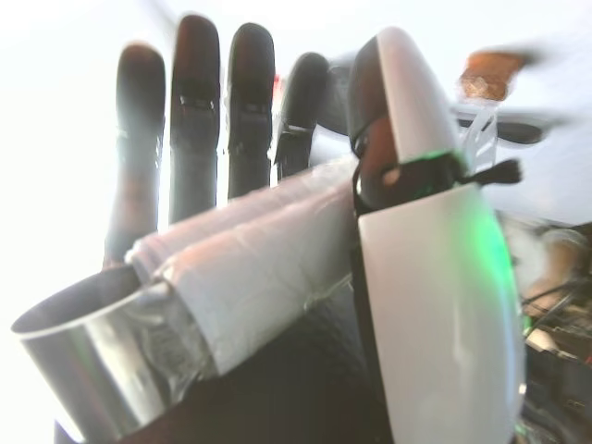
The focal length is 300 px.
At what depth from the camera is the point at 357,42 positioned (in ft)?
0.842
